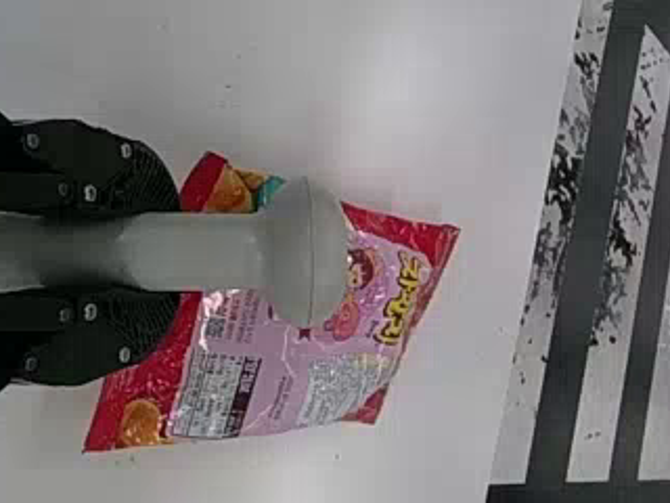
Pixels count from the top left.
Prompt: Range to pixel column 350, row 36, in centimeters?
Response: About 37.2 centimeters.

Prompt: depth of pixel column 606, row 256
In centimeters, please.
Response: About 218.5 centimeters.

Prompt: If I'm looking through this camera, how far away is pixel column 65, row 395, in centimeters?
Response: About 26.2 centimeters.

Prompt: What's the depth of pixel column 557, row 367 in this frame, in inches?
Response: About 77.6 inches.

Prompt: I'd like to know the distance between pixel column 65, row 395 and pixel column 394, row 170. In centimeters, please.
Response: About 29.7 centimeters.

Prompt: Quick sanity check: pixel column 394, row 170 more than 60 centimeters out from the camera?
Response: No.

